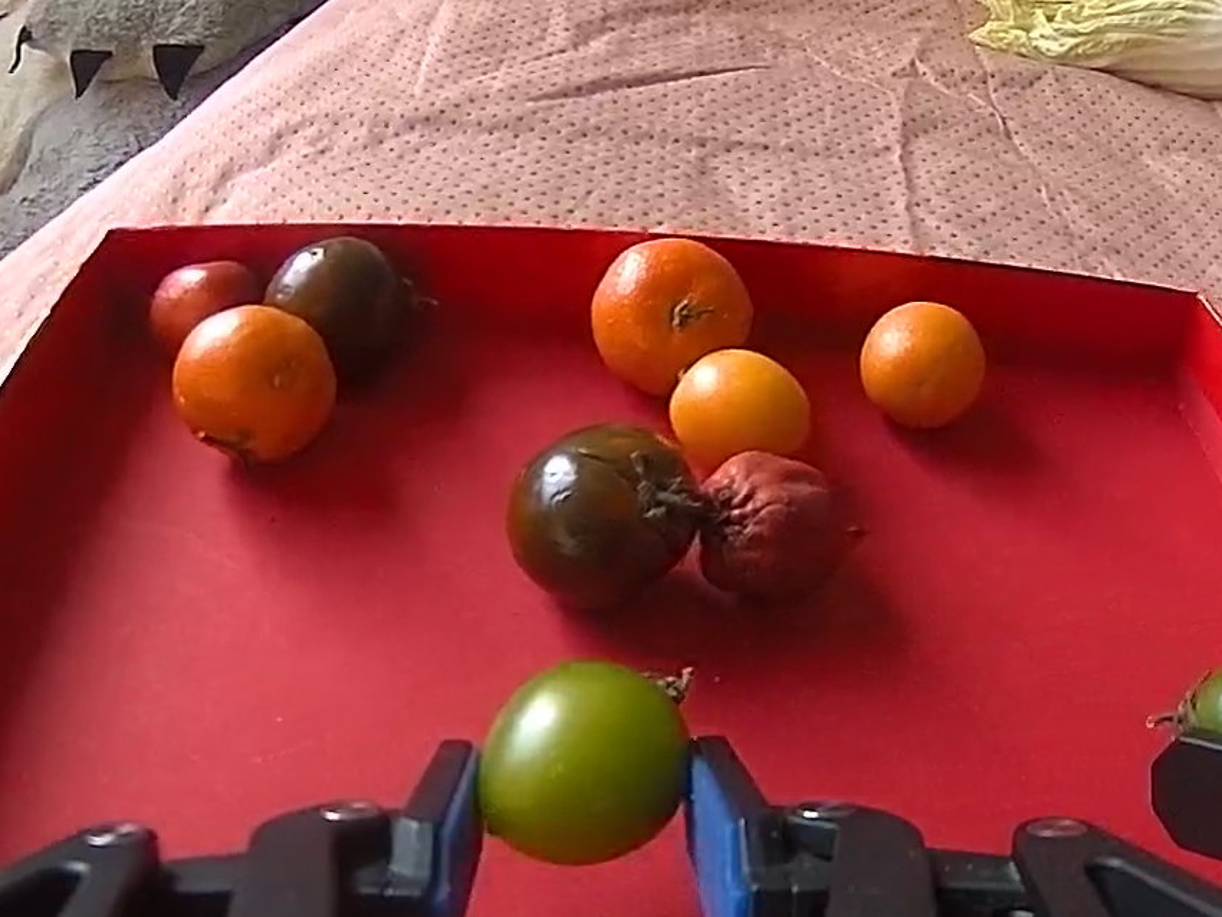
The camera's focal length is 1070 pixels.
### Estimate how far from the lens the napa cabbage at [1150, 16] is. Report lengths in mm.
around 443 mm

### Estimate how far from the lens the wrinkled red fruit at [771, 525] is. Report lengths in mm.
around 215 mm

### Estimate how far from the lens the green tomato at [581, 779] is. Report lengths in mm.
around 141 mm

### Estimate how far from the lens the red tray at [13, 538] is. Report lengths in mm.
around 227 mm

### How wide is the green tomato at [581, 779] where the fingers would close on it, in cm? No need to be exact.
around 3 cm

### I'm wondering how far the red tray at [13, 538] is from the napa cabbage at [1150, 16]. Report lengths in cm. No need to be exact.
around 54 cm

